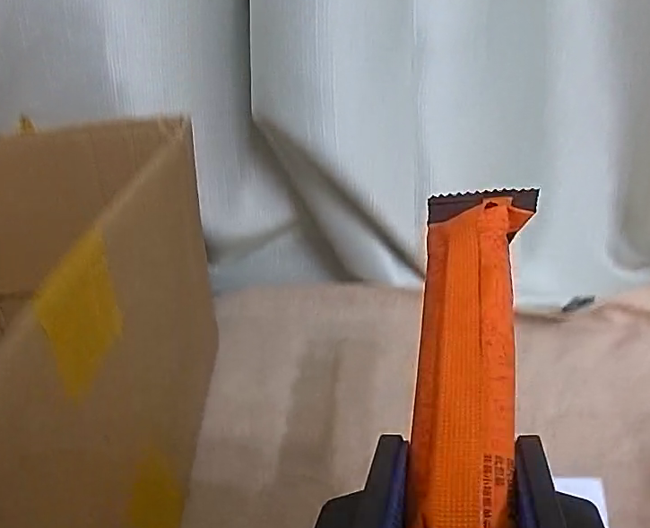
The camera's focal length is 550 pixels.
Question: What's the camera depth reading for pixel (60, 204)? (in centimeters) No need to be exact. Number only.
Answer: 34

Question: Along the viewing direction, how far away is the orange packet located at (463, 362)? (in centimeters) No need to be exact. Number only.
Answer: 11

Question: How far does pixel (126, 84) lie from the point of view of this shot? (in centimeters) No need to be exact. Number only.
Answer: 31

